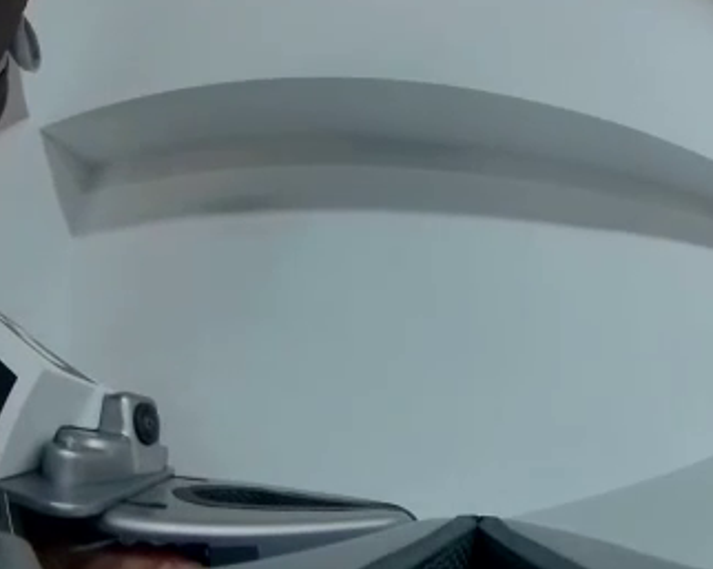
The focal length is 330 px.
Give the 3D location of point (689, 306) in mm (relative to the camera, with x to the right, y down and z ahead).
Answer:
(775, 13, 538)

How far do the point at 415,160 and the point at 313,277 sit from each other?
29.8 cm

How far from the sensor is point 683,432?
455 millimetres

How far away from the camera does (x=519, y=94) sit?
510mm

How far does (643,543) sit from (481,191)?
694 mm

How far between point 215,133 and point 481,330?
0.620 meters

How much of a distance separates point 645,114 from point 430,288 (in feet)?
1.916

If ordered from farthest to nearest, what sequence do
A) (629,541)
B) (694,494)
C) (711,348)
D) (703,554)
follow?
(711,348) → (694,494) → (629,541) → (703,554)

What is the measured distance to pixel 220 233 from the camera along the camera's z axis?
2.119 ft

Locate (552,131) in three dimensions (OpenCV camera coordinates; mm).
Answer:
(348, -317, 566)

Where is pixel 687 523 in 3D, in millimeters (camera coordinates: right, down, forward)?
(486, 367, 256)

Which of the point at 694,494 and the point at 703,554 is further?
the point at 694,494

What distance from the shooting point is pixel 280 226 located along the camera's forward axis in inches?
25.18

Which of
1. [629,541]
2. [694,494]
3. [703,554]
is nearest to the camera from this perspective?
[703,554]

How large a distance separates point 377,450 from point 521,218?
51.8 centimetres

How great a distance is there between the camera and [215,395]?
0.568 meters

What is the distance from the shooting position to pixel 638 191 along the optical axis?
62.7 cm

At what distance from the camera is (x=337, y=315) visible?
58.7 centimetres

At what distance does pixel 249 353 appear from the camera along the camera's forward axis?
58.3cm

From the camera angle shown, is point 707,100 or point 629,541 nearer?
point 629,541

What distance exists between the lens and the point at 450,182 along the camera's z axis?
64.7 centimetres

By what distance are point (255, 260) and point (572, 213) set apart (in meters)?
0.628
